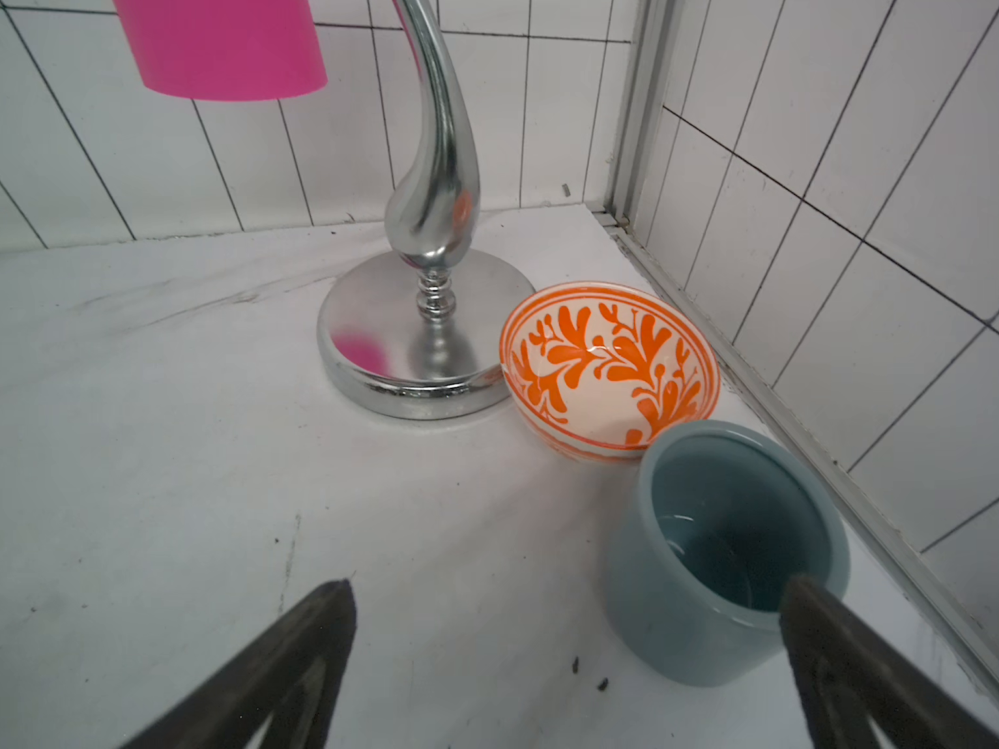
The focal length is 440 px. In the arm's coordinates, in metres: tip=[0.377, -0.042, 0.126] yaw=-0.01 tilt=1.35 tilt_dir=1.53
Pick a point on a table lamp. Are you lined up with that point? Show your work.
Table lamp: at (429, 345)
Spot straight below the gripper: (531, 743)
Gap right in the image ~ -0.079 m
Gap up in the image ~ 0.179 m
Image right, in the arm's axes = (cos(yaw), sin(yaw)) = (cos(-0.01), sin(-0.01)) = (1.000, -0.010)
Image up, in the arm's axes = (-sin(yaw), cos(yaw)) = (0.010, 1.000)
Move = gap right * image right + gap up * image up = -0.079 * (1.000, -0.010) + 0.179 * (0.010, 1.000) = (-0.077, 0.180) m
New position = tip + move = (0.377, -0.042) + (-0.077, 0.180) = (0.300, 0.138) m
Length of the move = sqrt((-0.077)**2 + 0.180**2) = 0.196 m
Lined up (within 0.02 m)? 0.196 >= 0.02, so no
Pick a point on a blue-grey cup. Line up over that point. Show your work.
Blue-grey cup: at (667, 616)
Spot straight below the gripper: (531, 743)
Gap right in the image ~ 0.044 m
Gap up in the image ~ 0.025 m
Image right, in the arm's axes = (cos(yaw), sin(yaw)) = (cos(-0.01), sin(-0.01)) = (1.000, -0.010)
Image up, in the arm's axes = (-sin(yaw), cos(yaw)) = (0.010, 1.000)
Move = gap right * image right + gap up * image up = 0.044 * (1.000, -0.010) + 0.025 * (0.010, 1.000) = (0.044, 0.025) m
New position = tip + move = (0.377, -0.042) + (0.044, 0.025) = (0.421, -0.017) m
Length of the move = sqrt(0.044**2 + 0.025**2) = 0.051 m
Lined up before moving (within 0.02 m)? 0.051 >= 0.02, so no
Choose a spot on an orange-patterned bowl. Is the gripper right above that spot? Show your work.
Orange-patterned bowl: at (605, 367)
Spot straight below the gripper: (531, 743)
Gap right in the image ~ 0.035 m
Gap up in the image ~ 0.170 m
Image right, in the arm's axes = (cos(yaw), sin(yaw)) = (cos(-0.01), sin(-0.01)) = (1.000, -0.010)
Image up, in the arm's axes = (-sin(yaw), cos(yaw)) = (0.010, 1.000)
Move = gap right * image right + gap up * image up = 0.035 * (1.000, -0.010) + 0.170 * (0.010, 1.000) = (0.037, 0.170) m
New position = tip + move = (0.377, -0.042) + (0.037, 0.170) = (0.414, 0.128) m
Length of the move = sqrt(0.037**2 + 0.170**2) = 0.174 m
Lined up (within 0.02 m)? 0.174 >= 0.02, so no
